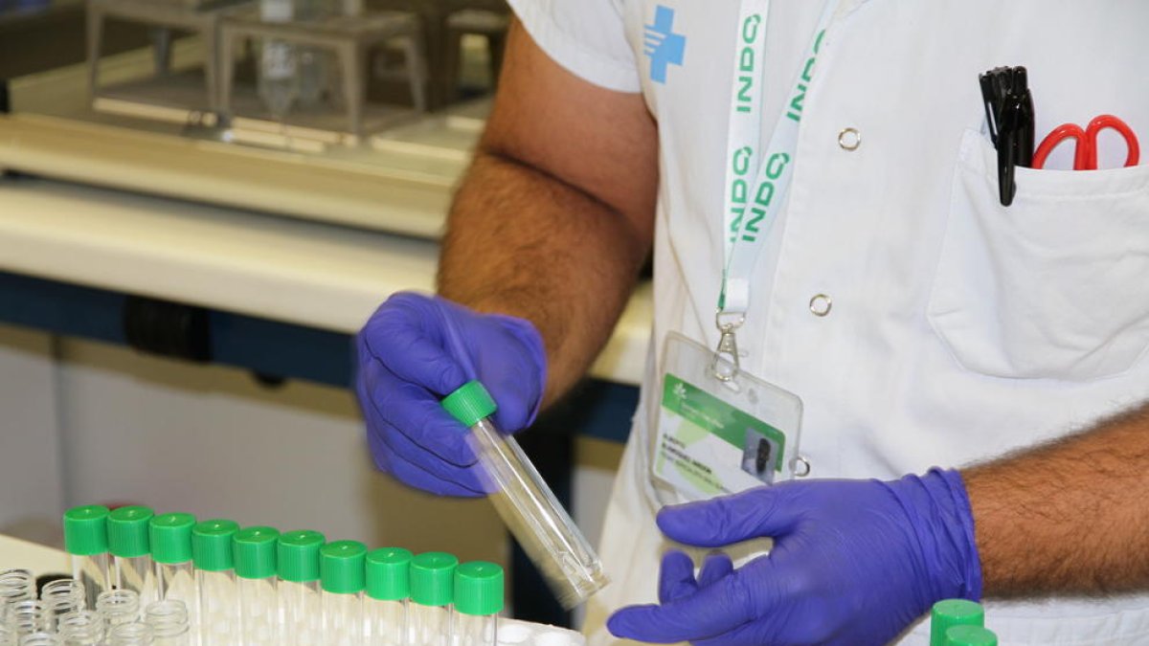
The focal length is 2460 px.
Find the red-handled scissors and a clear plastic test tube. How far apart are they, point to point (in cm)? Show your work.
Red-handled scissors: at (1087, 143), depth ≈ 141.5 cm
Clear plastic test tube: at (528, 501), depth ≈ 143.9 cm
Offset in the image plane ≈ 38.3 cm
Depth offset = 143.9 - 141.5 = 2.4 cm
Straight-line distance = sqrt(offset in the image plane^2 + depth offset^2) = sqrt(38.3^2 + 2.4^2) = 38.4 cm
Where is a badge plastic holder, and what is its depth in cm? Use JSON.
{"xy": [720, 424], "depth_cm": 157.7}
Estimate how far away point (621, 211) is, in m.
1.757
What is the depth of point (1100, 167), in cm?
142.8
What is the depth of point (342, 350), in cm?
227.8
